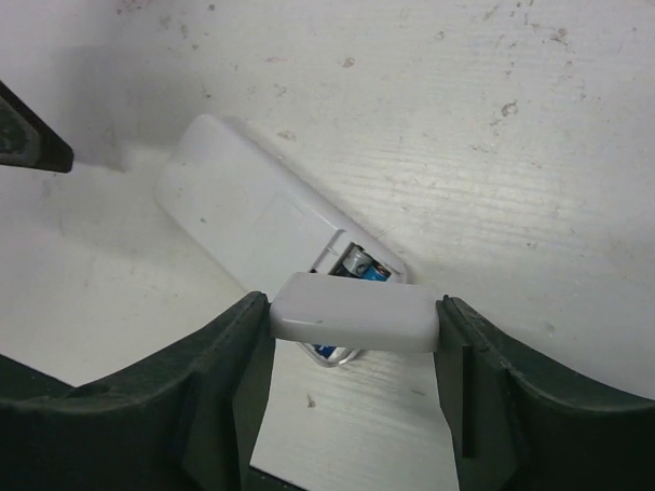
[INFO] foreground pick, the spot at (69, 255) vs the spot at (106, 464): The spot at (106, 464).
[INFO] foreground pick, the spot at (89, 55) vs the spot at (242, 281): The spot at (242, 281).
[INFO] foreground pick, the spot at (128, 234) vs the spot at (27, 65): The spot at (128, 234).
[INFO] lens-to-spot at (82, 188) distance: 29.0 cm.
[INFO] measured distance the spot at (89, 55) to the spot at (27, 65): 6.0 cm.
[INFO] distance the spot at (69, 255) to the spot at (106, 464): 26.8 cm.
